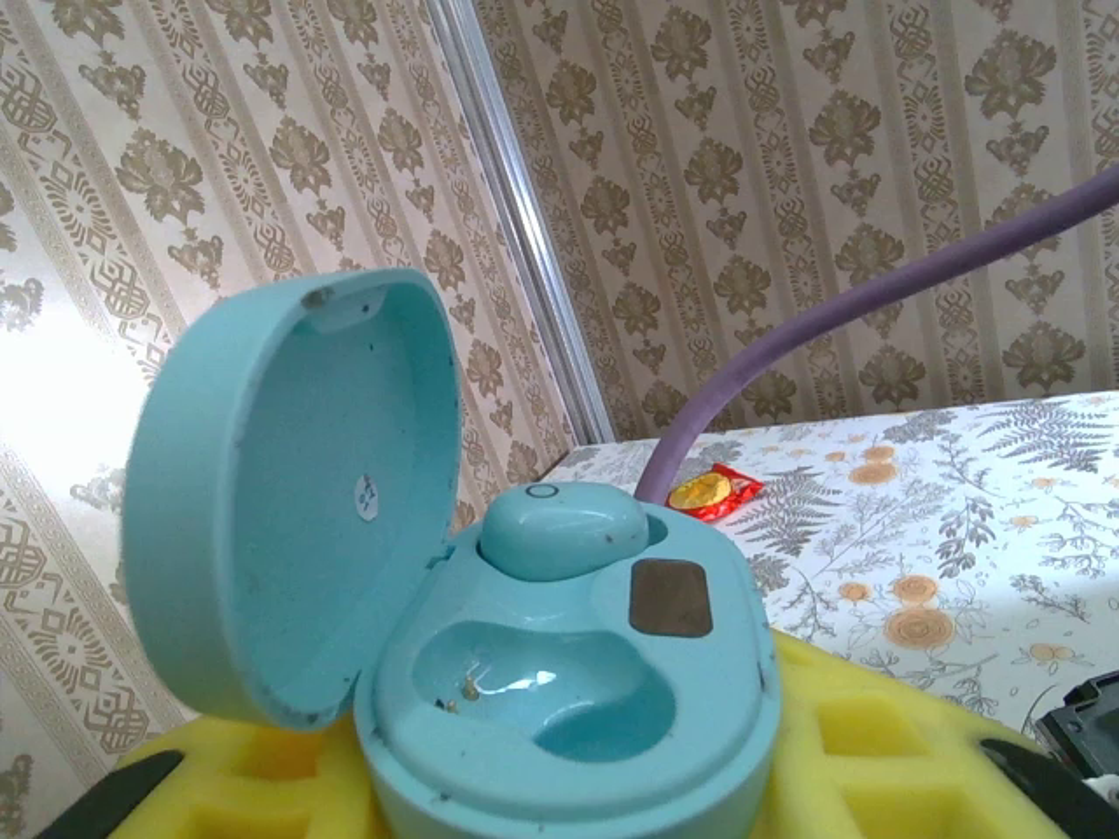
**Going sideways from the right border of the picture to the earbud at (x=546, y=532), would the path cross the lid's horizontal position?**
no

**Which would survive longer if the image were gradually cropped from the left: the lid or the earbud at (x=546, y=532)?**
the earbud

